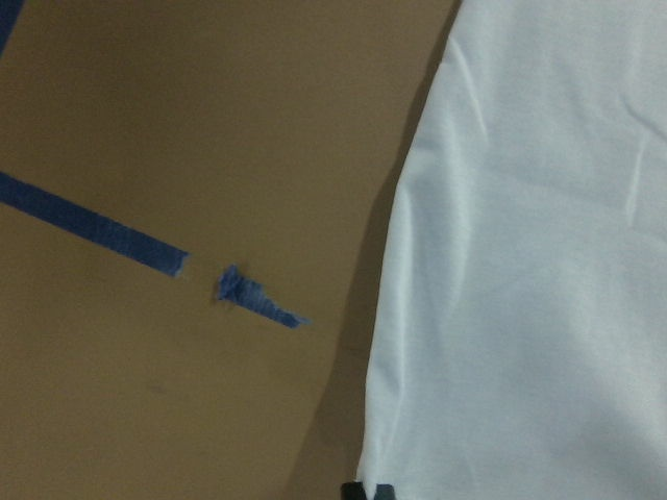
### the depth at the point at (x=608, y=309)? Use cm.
17.8 centimeters.

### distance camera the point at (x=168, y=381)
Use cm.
17.6 centimeters.

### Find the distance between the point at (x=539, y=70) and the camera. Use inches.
6.9 inches.

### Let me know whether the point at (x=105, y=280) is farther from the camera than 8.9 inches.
No.

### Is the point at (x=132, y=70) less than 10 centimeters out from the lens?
No.

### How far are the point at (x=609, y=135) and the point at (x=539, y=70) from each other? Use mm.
35 millimeters.

